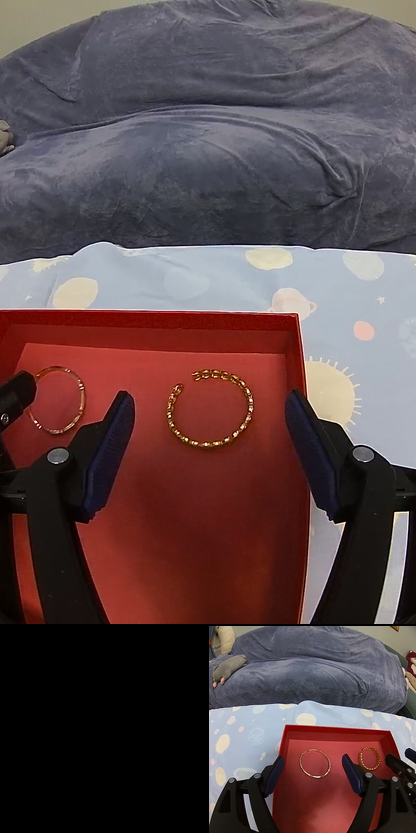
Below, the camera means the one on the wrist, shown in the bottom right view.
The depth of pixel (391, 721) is 11.0 in.
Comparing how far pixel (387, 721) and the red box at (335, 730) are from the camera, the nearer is the red box at (335, 730).
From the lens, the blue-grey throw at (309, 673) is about 22.9 in away.
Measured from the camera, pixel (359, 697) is 27.0 in away.
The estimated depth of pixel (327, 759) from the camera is 7.3 in.
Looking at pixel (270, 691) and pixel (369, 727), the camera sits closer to pixel (369, 727).
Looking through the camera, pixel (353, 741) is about 8.3 in away.
